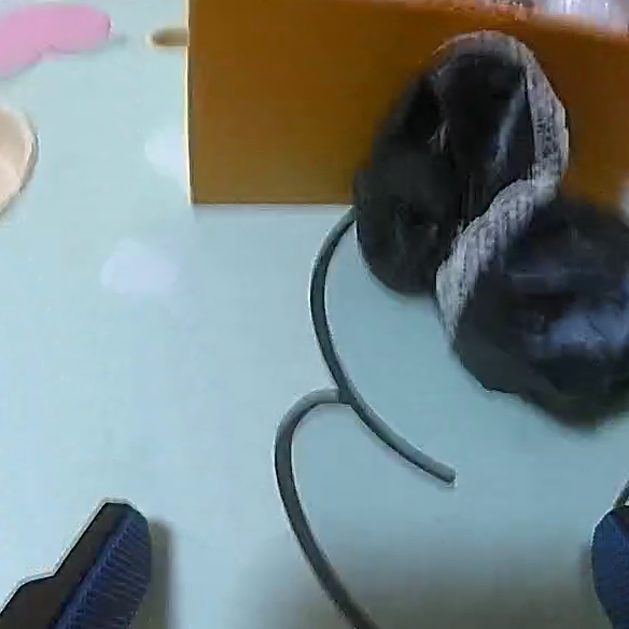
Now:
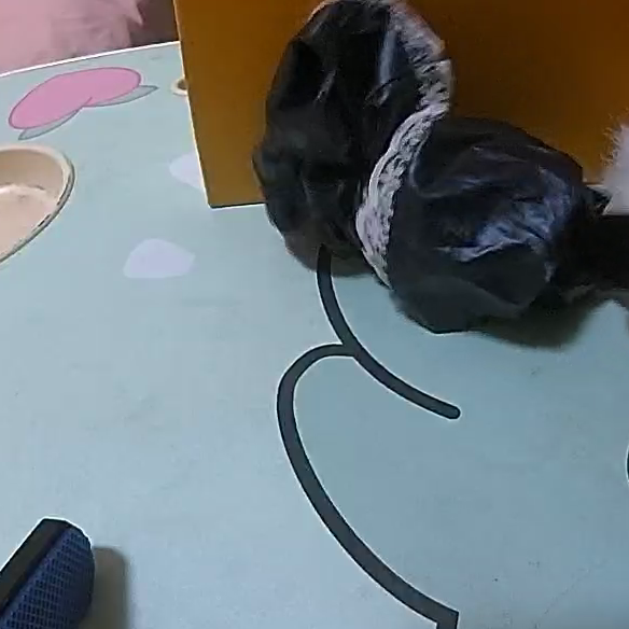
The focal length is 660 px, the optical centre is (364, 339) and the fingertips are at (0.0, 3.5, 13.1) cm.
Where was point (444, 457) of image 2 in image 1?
[438, 525]
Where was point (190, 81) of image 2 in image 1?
[193, 76]
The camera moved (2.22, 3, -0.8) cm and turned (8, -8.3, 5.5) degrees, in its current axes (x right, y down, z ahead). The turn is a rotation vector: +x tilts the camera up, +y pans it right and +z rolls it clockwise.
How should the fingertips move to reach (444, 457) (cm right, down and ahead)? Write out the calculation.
Match in image 1: (438, 525)
Lens distortion: small
Corrected for the turn = (438, 525) rotated by (-8, 8.3, -5.5) degrees = (568, 623)
Shift in y = 623 - 457 = 166 px
Pixels from centre = 623 - 339 = 284 px
Depth = (focal length × move down - pixels from centre × move ahead) / shift = (660 × 3 - 284 × (-0.8)) / 166 = (1980 - (-227.2)) / 166 = 2207.2 / 166 = 13.3 cm
Right of the camera = (x - centre x) × depth / focal length = (444 - 364) × 13.3 / 660 = 1.6 cm
Down from the camera = (y - centre y) × depth / focal length = (457 - 339) × 13.3 / 660 = 2.4 cm
Offset = (right, down, depth) - fingertips = (1.6, 2.4, 13.3) - (0.0, 3.5, 13.1) = (1.6, -1.1, 0.2) cm
Is that point where the fingertips would close? maybe
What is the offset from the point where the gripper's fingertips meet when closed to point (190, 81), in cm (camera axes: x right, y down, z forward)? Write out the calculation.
Match in image 1: (193, 76)
Lens distortion: significant, but it mostly cancels in the depth
Corrected for the turn = (193, 76) rotated by (-8, 8.3, -5.5) degrees = (279, 195)
Shift in y = 195 - 81 = 114 px
Pixels from centre = 195 - 339 = -144 px
Depth = (focal length × move down - pixels from centre × move ahead) / shift = (660 × 3 - (-144) × (-0.8)) / 114 = (1980 - 115.2) / 114 = 1864.8 / 114 = 16.4 cm
Right of the camera ≈ -4.7 cm
Down from the camera ≈ -6.9 cm
Offset = (right, down, depth) - fingertips = (-4.7, -6.9, 16.4) - (0.0, 3.5, 13.1) = (-4.7, -10.4, 3.3) cm
Is that point where the fingertips would close? no
